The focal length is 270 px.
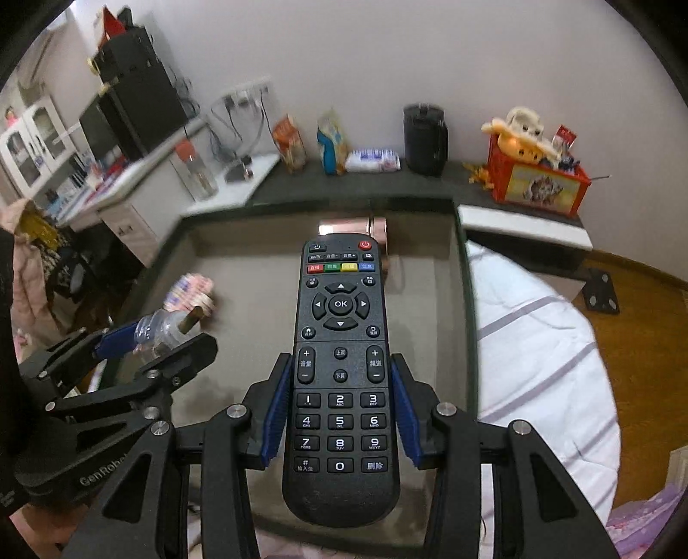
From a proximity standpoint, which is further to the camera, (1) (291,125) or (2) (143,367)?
(1) (291,125)

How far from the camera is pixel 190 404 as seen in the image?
0.605 feet

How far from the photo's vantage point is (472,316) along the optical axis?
131 millimetres

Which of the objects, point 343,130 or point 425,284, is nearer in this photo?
point 425,284

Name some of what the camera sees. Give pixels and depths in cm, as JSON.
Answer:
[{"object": "black remote control", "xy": [339, 369], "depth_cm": 10.6}, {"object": "white striped cloth", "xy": [533, 366], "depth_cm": 15.0}]

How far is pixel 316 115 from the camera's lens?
825 millimetres

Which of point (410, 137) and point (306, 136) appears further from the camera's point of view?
point (306, 136)

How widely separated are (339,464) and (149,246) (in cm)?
110.2

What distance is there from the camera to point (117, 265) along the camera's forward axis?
1201mm

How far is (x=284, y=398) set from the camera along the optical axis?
9.3cm

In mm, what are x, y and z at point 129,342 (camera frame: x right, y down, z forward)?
(-144, 32, 138)

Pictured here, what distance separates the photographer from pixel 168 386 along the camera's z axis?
100mm

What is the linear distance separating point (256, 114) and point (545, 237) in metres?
1.104

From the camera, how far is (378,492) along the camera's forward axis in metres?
0.075

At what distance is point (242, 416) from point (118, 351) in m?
0.131

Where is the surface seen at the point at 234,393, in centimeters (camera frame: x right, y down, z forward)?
(-8.1, 7.6, 18.4)

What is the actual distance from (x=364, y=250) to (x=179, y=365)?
11.5 centimetres

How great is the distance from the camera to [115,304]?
134.3 centimetres
